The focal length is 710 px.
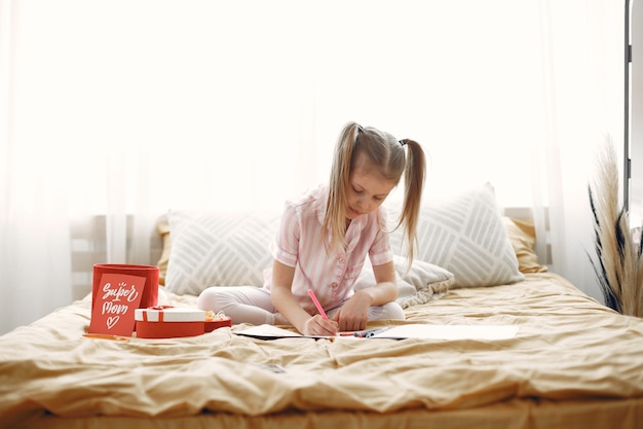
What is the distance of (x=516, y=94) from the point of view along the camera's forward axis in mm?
2748

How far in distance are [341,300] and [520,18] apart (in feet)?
4.87

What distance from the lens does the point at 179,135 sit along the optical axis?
2.71m

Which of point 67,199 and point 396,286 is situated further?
point 67,199

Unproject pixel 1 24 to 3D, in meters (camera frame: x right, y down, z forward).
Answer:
(-1.17, -0.69, 2.59)

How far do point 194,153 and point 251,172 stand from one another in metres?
0.23

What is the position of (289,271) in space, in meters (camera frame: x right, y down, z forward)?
(-0.08, 0.14, 1.79)

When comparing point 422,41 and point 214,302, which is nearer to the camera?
point 214,302

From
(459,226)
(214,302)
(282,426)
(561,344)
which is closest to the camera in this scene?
(282,426)

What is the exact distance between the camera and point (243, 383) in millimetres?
989

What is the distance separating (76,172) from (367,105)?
3.69ft

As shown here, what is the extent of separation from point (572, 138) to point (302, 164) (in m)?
1.03

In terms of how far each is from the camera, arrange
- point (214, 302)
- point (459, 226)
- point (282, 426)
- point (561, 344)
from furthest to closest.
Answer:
point (459, 226), point (214, 302), point (561, 344), point (282, 426)

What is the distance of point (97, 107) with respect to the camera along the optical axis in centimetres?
267

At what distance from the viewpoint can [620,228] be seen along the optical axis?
2314mm

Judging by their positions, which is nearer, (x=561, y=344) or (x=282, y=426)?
(x=282, y=426)

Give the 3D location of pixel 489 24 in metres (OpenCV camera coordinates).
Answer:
(0.65, -0.74, 2.76)

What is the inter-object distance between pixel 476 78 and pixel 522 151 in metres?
0.33

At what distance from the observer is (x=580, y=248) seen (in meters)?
2.71

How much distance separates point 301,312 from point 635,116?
1.52 m

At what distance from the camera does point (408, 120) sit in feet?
9.04

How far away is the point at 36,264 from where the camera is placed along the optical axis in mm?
2596

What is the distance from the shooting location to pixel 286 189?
2.72 m
